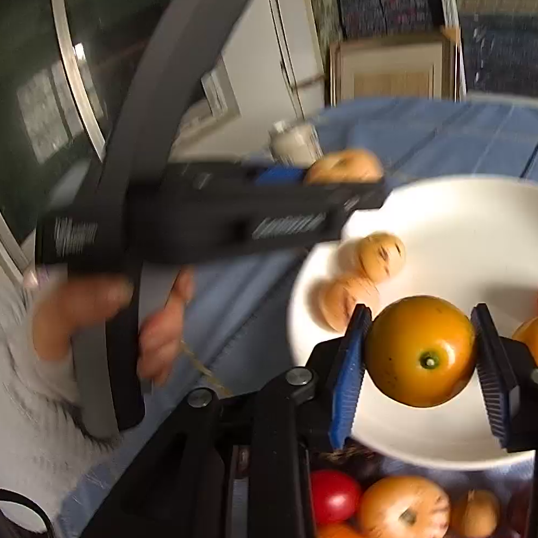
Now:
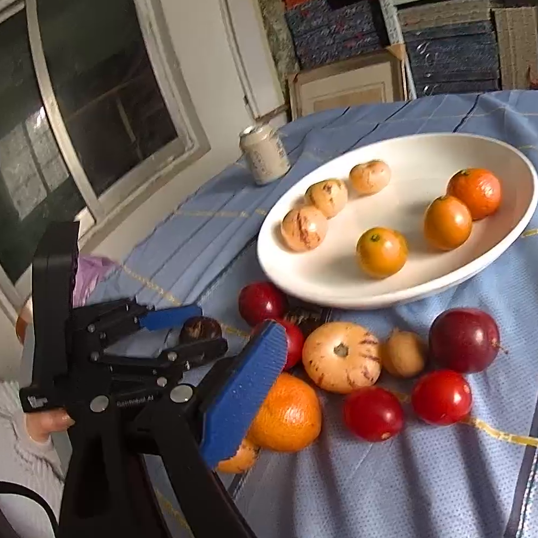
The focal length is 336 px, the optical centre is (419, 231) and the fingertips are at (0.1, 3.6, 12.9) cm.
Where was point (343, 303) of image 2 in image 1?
[411, 459]
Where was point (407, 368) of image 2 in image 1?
[477, 534]
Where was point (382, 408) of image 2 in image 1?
out of view
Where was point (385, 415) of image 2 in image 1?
out of view
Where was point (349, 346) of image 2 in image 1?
[418, 512]
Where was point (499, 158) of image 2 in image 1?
out of view
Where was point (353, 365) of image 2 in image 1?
[420, 534]
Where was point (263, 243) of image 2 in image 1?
[297, 316]
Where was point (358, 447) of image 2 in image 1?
out of view
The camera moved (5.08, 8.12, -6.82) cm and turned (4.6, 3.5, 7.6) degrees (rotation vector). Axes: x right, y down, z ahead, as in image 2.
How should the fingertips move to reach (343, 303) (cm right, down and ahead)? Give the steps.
Match in image 1: (411, 459)
Lens distortion: too large to triangulate
Depth ≈ 19.8 cm
Right of the camera ≈ -4.7 cm
Down from the camera ≈ 4.4 cm
Offset = (right, down, depth) − fingertips = (-4.7, 4.4, 19.8) − (0.1, 3.6, 12.9) = (-4.8, 0.8, 6.9) cm
Would closing now pinch that exact spot? no
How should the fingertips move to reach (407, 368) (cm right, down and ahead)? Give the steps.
Match in image 1: (477, 534)
Lens distortion: too large to triangulate
Depth ≈ 17.2 cm
Right of the camera ≈ -0.7 cm
Down from the camera ≈ 7.5 cm
Offset = (right, down, depth) − fingertips = (-0.7, 7.5, 17.2) − (0.1, 3.6, 12.9) = (-0.8, 3.9, 4.3) cm
Would closing now pinch that exact spot? no
